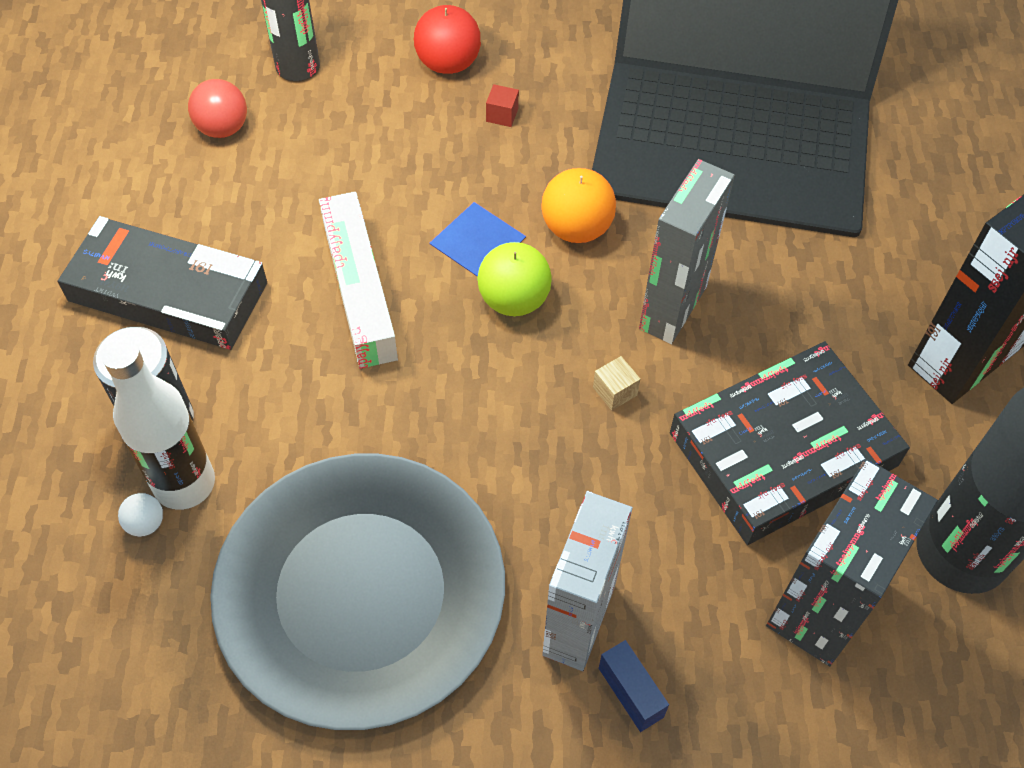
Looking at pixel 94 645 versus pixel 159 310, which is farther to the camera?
pixel 159 310

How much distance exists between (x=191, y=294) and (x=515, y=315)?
1.086 feet

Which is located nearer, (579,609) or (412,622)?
(579,609)

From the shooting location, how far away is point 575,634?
3.301 ft

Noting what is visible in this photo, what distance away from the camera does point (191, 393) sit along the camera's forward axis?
122.0 centimetres

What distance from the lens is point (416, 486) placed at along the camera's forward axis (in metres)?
1.153

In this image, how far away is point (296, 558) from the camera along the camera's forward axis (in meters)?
1.125

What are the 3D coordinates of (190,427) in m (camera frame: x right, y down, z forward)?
(-0.285, 0.039, 1.077)

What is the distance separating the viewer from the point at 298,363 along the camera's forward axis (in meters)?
1.240

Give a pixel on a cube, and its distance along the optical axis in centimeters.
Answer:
(502,105), 138.5 centimeters

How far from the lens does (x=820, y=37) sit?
4.547 ft

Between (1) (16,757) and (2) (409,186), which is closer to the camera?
(1) (16,757)

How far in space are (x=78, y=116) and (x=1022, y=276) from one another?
3.396 ft

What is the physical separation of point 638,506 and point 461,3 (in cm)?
71.4

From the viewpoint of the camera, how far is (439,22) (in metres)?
1.395

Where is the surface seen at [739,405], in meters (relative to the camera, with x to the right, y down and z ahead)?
(0.220, 0.021, 1.173)

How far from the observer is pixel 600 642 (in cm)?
109.1

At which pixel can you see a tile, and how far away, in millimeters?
(474,237), 1323 millimeters
